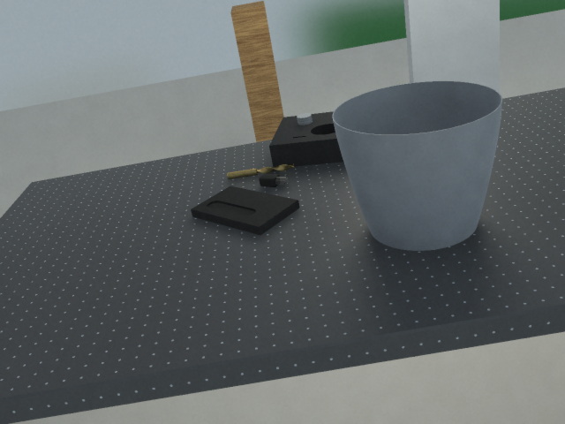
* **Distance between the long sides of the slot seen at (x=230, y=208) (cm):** 2.0
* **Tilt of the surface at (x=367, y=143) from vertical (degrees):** 4
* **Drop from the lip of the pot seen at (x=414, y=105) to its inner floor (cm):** 13.2
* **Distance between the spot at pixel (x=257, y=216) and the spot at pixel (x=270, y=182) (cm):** 10.9
